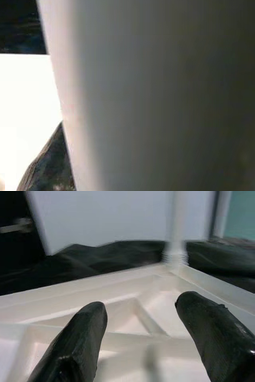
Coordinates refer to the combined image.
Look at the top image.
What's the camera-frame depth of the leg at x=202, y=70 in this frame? About 41 millimeters.
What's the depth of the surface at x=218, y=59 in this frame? About 39 millimeters.
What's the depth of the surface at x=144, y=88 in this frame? About 44 millimeters.
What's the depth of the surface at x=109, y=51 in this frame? About 42 millimeters.
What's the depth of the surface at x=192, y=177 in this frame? About 52 millimeters.
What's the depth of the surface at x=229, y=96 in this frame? About 42 millimeters.
